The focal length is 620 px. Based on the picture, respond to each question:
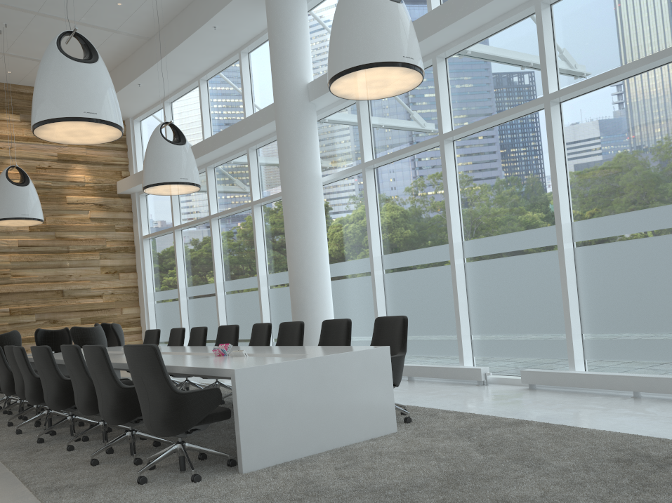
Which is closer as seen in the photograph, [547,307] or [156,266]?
[547,307]

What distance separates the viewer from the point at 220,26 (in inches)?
439

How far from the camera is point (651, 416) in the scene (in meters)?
5.03

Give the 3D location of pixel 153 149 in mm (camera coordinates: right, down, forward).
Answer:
(-2711, -1517, 9324)

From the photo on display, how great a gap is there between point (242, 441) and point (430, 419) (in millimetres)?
2031

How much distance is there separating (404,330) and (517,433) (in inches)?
55.0

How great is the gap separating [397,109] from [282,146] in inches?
74.4

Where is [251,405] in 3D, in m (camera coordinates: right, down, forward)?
(-0.60, 1.08, 4.33)

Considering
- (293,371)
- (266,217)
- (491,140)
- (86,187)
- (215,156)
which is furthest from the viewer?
(86,187)

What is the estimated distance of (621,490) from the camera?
327cm

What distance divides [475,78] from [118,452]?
19.5ft

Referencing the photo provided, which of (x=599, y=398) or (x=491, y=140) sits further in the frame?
(x=491, y=140)

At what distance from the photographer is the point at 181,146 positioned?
941 centimetres

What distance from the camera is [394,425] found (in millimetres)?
5157

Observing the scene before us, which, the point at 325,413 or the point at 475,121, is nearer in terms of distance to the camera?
the point at 325,413

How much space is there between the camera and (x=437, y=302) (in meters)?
8.49

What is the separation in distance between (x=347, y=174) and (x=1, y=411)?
587cm

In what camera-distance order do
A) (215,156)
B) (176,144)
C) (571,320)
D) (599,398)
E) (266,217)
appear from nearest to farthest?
(599,398) → (571,320) → (176,144) → (266,217) → (215,156)

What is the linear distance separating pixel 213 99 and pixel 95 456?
9.38m

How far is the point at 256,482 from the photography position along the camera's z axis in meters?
3.98

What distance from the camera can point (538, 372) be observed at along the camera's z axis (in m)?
6.75

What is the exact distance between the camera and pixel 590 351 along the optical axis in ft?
21.9

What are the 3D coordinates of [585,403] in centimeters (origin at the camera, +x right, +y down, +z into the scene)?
(234, 143, 579)
